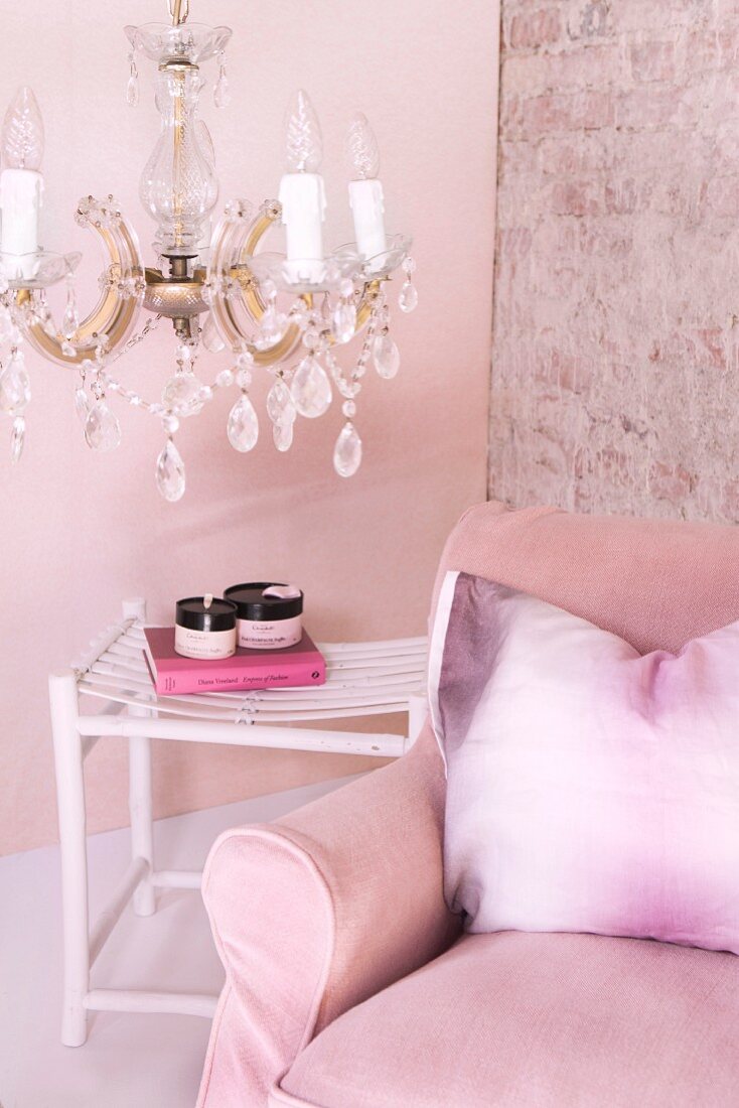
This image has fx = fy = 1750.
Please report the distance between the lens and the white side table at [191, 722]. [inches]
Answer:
81.6 in.
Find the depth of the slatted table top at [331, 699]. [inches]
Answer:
83.7 in.
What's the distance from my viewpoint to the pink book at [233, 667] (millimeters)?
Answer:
2133 mm.
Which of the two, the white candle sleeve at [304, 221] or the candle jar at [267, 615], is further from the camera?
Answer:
The candle jar.
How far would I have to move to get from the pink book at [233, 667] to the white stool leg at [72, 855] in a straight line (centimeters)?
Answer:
30.0 cm.
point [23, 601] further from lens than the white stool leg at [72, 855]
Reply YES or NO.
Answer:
YES.
